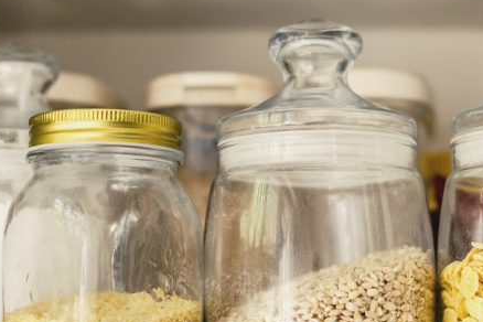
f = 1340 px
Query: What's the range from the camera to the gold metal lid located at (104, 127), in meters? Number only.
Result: 0.704
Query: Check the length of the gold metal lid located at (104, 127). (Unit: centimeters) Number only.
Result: 8.0
